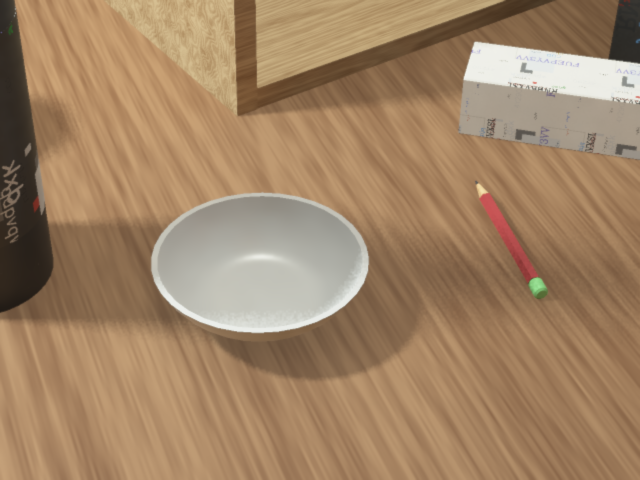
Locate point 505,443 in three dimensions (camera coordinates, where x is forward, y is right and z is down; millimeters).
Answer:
(587, 84, 92)

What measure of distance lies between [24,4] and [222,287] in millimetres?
337

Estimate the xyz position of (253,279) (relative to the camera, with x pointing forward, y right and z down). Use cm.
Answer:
(66.6, -3.4, 2.0)

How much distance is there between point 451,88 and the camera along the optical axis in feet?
2.687

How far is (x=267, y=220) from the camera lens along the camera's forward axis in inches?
26.91

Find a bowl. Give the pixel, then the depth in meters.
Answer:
(259, 265), 0.675 meters

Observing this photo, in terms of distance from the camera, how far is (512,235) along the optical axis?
27.27 inches

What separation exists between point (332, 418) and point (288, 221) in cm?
12.7

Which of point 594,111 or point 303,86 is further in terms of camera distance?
point 303,86

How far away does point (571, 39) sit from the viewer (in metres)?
0.869

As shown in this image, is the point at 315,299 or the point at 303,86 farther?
the point at 303,86

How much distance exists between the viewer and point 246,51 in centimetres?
76.7

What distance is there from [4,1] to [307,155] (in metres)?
0.240

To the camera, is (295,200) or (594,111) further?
(594,111)

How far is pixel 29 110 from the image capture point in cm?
61.5

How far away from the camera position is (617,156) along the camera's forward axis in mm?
763

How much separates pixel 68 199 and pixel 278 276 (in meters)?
0.138

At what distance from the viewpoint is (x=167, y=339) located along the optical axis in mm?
636
